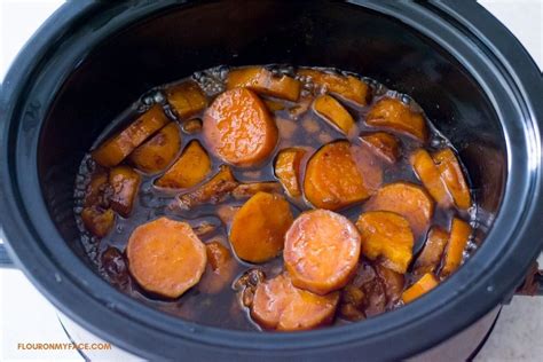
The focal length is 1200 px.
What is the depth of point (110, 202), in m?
0.786
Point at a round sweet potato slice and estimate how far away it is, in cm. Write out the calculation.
Pixel: (321, 251)
Opposite edges: (315, 292), (328, 211)
Span in the image = sqrt((328 - 315)**2 + (292 - 211)**2) = 82 px
Actual span ~ 5.0 cm
Distance from the camera = focal length * actual span / span in the image = 1200 * 5.0 / 82 = 73.2 cm
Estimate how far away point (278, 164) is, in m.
0.799
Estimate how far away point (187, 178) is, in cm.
79.6
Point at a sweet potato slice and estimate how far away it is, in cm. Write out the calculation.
Pixel: (291, 306)
Opposite edges: (252, 301), (335, 311)
Span in the image = sqrt((335 - 252)**2 + (311 - 301)**2) = 84 px
Actual span ~ 5.0 cm
Distance from the camera = focal length * actual span / span in the image = 1200 * 5.0 / 84 = 71.4 cm
